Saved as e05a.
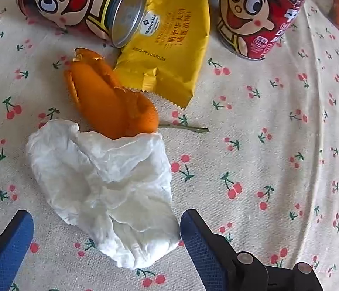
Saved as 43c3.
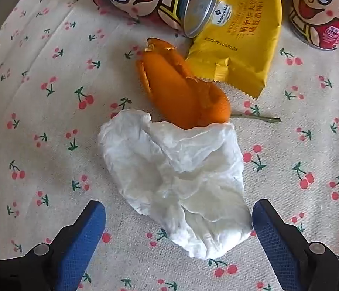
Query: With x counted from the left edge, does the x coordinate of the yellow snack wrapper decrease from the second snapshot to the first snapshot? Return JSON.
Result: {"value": "yes"}
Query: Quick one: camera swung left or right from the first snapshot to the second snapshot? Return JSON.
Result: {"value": "left"}
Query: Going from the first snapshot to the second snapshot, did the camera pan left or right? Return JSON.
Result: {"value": "left"}
